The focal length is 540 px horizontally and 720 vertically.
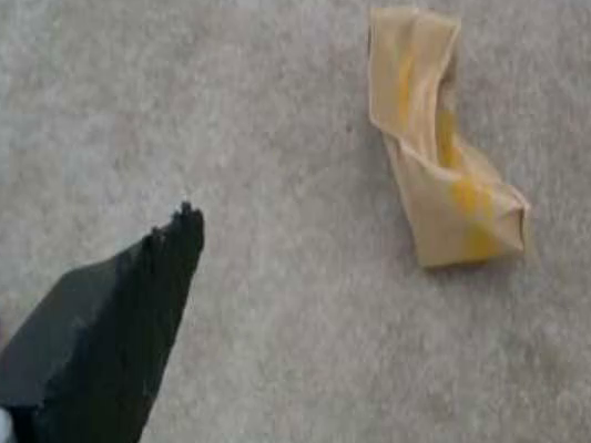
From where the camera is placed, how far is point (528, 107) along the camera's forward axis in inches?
17.71

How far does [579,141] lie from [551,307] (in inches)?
5.35

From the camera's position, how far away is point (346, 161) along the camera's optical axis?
1.417 feet

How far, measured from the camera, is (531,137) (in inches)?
17.08

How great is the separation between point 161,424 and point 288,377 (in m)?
0.078

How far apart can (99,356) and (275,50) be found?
0.435 meters

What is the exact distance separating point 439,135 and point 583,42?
216mm

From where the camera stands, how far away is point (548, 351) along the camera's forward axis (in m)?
0.340

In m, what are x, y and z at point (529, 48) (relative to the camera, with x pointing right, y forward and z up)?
(0.223, 0.489, 0.125)

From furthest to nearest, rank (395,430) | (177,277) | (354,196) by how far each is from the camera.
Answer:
(354,196), (395,430), (177,277)

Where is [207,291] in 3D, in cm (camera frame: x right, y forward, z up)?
(-5.7, 38.0, -3.6)

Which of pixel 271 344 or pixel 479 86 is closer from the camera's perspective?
pixel 271 344

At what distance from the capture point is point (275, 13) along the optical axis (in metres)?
0.525

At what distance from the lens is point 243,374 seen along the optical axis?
350 mm

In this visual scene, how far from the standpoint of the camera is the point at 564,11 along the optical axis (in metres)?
0.513

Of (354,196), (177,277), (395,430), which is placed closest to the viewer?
(177,277)

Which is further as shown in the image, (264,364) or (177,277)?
(264,364)

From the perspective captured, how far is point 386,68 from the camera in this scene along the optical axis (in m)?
0.378

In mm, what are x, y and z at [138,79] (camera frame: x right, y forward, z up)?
(-130, 487, 91)

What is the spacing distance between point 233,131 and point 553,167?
26.3 cm

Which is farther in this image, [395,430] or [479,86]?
[479,86]

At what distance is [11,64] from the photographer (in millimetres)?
502
